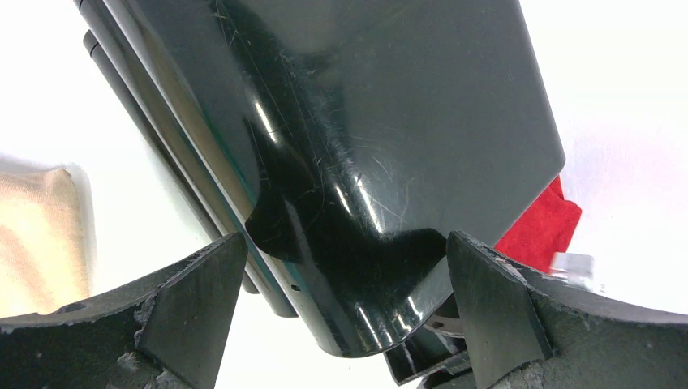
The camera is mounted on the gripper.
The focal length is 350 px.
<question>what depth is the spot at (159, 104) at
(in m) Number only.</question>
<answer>0.160</answer>
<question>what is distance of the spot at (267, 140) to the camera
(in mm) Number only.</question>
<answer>116</answer>
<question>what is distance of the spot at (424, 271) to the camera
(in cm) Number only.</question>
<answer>14.2</answer>
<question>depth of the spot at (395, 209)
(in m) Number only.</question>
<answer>0.134</answer>
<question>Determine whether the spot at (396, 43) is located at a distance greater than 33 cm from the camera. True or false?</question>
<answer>False.</answer>
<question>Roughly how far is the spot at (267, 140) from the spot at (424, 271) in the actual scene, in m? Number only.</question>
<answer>0.080</answer>
